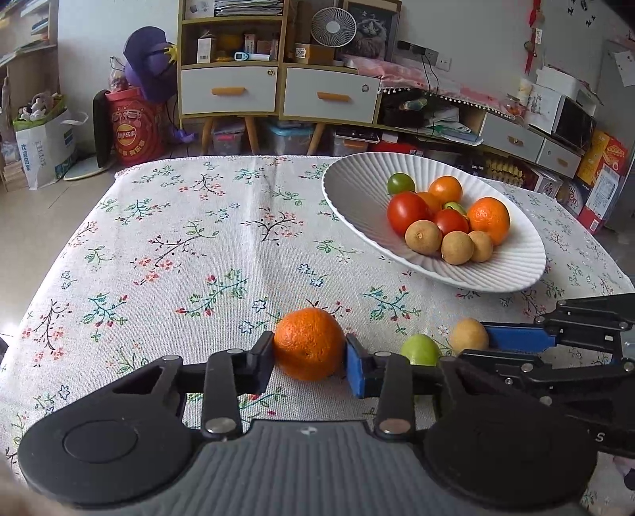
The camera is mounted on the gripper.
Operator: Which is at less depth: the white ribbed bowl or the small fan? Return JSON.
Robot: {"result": "white ribbed bowl"}
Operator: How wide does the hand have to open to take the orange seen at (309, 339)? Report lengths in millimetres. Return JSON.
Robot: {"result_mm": 33}
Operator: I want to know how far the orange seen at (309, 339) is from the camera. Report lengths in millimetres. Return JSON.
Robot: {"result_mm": 131}
